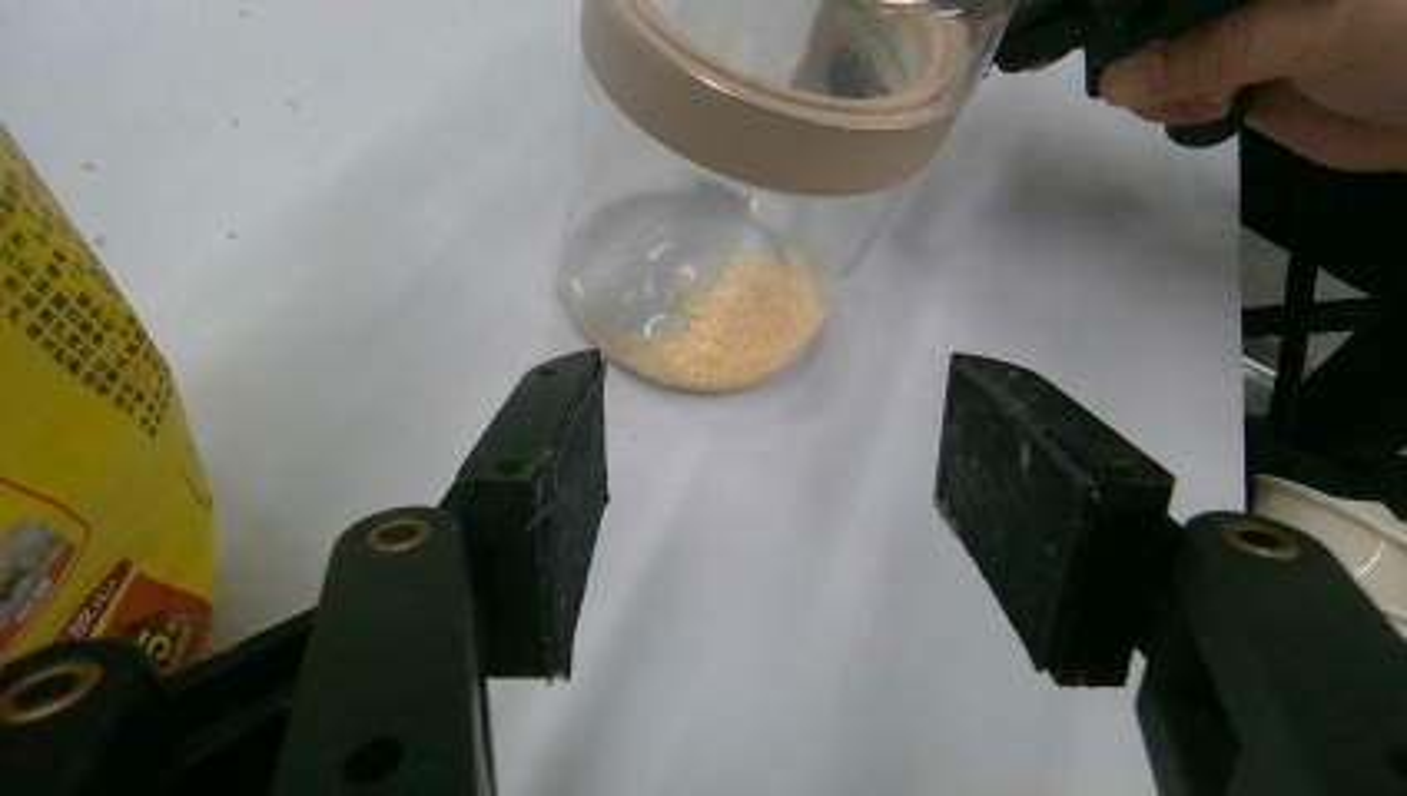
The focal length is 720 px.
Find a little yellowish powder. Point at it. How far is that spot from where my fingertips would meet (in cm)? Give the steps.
Where the fingertips would meet: pixel (767, 411), depth ≈ 11.2 cm
Little yellowish powder: pixel (748, 320), depth ≈ 18.5 cm
Forward = object depth - fingertip depth = 18.5 - 11.2 = 7.3 cm
Right of the fingertips ≈ 0.2 cm
Down from the fingertips ≈ -2.2 cm
Total distance = √(forward² + right² + down²) = √(7.3² + 0.2² + (-2.2)²) = 7.6 cm
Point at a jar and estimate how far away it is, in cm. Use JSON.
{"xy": [768, 111], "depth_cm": 13.3}
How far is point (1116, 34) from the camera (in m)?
0.180
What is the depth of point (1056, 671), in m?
0.079
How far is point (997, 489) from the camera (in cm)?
8.9
